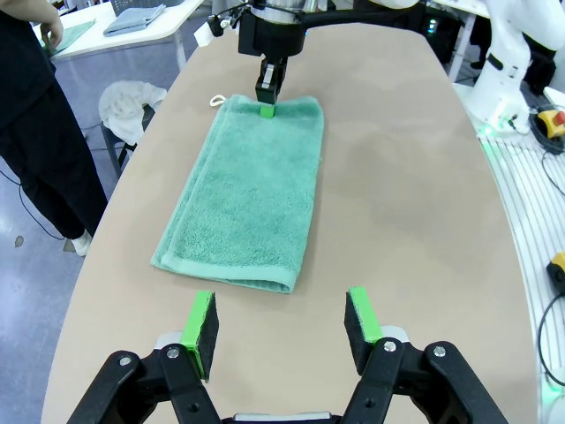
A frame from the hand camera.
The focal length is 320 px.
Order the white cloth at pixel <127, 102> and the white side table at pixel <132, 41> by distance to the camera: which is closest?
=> the white side table
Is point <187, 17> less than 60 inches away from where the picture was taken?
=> yes
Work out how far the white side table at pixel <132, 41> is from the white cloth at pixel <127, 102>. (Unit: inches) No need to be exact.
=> roughly 20 inches
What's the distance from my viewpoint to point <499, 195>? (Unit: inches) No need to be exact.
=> roughly 17 inches
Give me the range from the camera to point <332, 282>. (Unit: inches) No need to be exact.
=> roughly 14 inches
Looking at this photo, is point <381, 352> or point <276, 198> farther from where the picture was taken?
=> point <276, 198>
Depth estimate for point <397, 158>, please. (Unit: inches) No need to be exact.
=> roughly 18 inches
